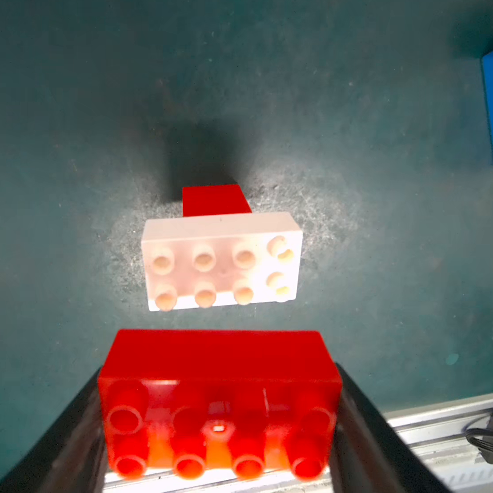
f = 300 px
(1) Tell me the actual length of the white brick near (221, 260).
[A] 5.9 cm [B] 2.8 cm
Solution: A
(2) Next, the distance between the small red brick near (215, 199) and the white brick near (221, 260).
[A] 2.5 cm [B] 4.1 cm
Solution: B
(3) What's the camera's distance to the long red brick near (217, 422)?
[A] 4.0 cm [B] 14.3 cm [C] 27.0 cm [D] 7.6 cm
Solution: D
